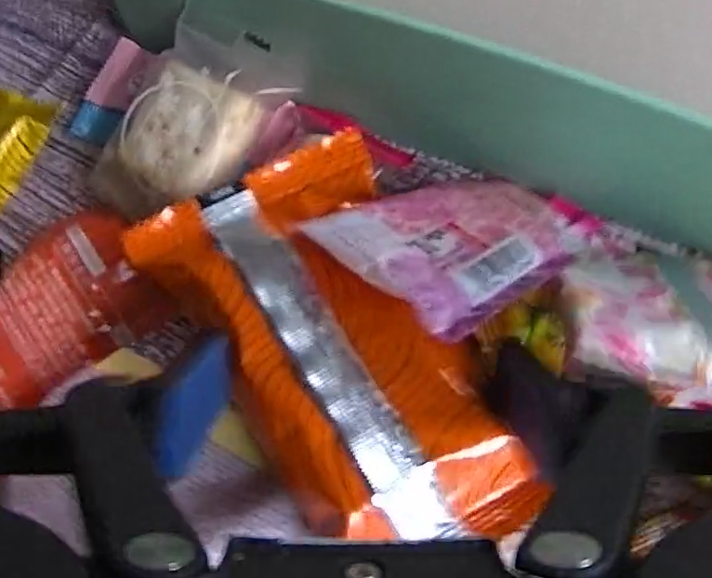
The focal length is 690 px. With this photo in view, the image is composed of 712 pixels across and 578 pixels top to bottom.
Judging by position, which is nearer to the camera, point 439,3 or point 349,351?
point 349,351

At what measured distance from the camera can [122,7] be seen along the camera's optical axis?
0.221m

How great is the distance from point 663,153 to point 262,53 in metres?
0.115

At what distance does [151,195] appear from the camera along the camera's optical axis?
0.201 m

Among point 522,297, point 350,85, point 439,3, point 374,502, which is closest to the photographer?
point 374,502

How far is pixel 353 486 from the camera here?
14.2cm

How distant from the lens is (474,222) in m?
0.172

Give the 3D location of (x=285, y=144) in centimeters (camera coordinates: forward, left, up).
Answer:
(20.9, 2.2, 4.4)

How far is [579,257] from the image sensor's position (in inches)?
6.96

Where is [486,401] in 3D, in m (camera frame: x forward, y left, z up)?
(0.146, -0.028, -0.025)

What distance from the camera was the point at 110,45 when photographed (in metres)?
0.250

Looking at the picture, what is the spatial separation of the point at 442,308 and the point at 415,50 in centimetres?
7.0

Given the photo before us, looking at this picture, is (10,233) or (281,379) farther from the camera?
(10,233)

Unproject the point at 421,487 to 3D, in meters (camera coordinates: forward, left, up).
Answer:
(0.142, -0.014, -0.042)

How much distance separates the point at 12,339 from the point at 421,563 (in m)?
0.168

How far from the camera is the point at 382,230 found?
162 mm

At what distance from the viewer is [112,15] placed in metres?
0.254

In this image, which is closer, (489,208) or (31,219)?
(489,208)

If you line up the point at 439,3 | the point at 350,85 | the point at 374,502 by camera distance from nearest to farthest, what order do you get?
the point at 374,502
the point at 350,85
the point at 439,3

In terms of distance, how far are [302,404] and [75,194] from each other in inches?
4.89

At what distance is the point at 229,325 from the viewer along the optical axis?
159mm

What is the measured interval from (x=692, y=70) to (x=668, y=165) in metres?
0.078

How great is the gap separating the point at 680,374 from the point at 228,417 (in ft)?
0.382
